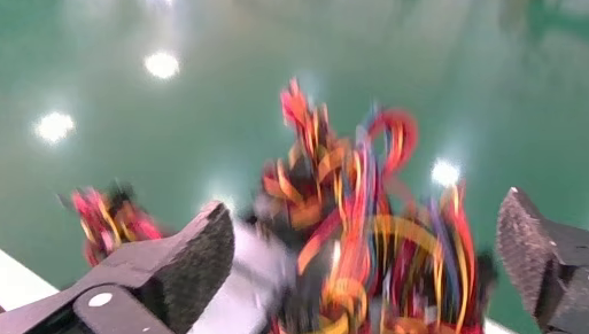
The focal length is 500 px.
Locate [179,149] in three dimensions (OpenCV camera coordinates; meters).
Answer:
(-0.422, -0.063, 1.901)

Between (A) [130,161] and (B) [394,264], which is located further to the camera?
(A) [130,161]

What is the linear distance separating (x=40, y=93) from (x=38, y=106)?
9.1cm

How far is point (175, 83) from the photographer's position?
2.230 metres

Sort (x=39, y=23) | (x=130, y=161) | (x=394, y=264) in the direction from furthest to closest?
(x=39, y=23), (x=130, y=161), (x=394, y=264)

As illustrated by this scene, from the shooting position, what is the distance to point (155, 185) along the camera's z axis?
5.714 ft

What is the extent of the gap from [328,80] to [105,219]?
2.192 metres

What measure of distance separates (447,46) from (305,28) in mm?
865

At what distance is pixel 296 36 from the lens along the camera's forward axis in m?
2.759

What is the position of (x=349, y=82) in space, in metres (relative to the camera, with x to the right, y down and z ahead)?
(0.278, -0.421, 2.490)

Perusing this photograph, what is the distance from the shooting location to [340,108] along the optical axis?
2.297 m

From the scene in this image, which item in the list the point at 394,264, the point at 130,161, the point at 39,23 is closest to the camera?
the point at 394,264

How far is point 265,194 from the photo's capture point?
1.227ft

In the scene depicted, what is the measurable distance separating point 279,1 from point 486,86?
1.311 meters

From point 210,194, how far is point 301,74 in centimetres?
95.6

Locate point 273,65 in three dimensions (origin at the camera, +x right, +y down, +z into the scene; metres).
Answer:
(-0.096, -0.493, 2.482)

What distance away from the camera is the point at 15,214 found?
5.141ft

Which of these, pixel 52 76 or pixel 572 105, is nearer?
pixel 52 76

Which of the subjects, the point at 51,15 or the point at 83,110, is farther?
the point at 51,15

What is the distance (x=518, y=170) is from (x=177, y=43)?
1.705 m

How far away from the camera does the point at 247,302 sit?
0.325 metres

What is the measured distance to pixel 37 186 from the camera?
1659 mm

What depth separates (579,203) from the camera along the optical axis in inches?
79.57
